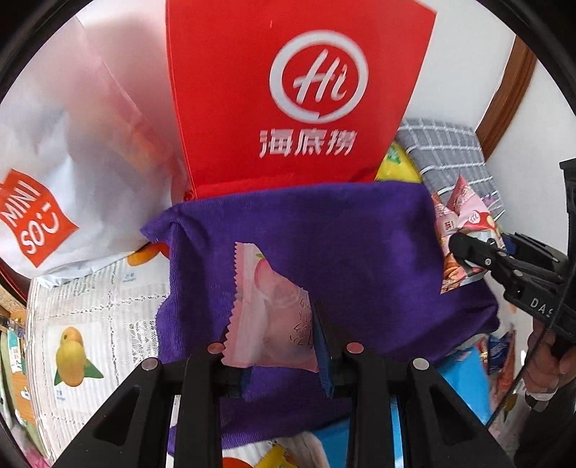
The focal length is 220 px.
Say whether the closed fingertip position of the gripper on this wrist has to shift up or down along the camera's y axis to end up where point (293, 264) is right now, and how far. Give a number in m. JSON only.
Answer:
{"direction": "up", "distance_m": 0.021}

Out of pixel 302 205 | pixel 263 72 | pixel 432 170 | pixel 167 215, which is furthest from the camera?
pixel 432 170

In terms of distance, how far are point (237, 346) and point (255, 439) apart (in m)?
0.10

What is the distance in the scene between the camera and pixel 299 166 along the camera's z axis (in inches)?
8.28

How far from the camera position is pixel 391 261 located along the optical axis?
22.7 centimetres

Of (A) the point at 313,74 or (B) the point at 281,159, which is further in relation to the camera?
(B) the point at 281,159

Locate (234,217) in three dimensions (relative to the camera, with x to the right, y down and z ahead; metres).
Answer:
(-0.050, -0.032, 0.216)

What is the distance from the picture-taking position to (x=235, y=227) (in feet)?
0.72

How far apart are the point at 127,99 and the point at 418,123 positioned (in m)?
0.41

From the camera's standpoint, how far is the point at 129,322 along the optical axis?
16.0 centimetres

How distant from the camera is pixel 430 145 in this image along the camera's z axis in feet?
0.93

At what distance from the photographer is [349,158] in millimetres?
215

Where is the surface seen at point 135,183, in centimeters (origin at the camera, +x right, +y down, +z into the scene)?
(-12.7, -5.7, 15.2)

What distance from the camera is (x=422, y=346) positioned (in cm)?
17.1

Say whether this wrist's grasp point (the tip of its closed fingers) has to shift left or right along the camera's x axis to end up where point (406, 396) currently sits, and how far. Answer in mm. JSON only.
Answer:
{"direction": "right", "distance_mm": 43}

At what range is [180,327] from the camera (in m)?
0.14

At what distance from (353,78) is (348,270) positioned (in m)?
0.18

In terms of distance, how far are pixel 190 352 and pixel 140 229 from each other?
0.12m

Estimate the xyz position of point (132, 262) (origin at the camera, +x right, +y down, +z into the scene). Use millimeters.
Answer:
(-161, 13, 195)

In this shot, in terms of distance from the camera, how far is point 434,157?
28.3 cm

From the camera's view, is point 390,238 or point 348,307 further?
point 390,238

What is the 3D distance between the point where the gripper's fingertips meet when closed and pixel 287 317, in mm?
26

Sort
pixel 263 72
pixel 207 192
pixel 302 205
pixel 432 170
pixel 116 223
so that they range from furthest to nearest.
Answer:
pixel 432 170, pixel 302 205, pixel 207 192, pixel 116 223, pixel 263 72

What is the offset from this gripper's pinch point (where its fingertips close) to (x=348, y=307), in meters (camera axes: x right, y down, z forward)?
(0.060, 0.019, 0.064)

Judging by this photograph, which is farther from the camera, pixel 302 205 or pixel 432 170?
pixel 432 170

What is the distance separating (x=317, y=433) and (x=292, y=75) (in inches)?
9.54

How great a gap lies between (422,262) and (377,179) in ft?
0.41
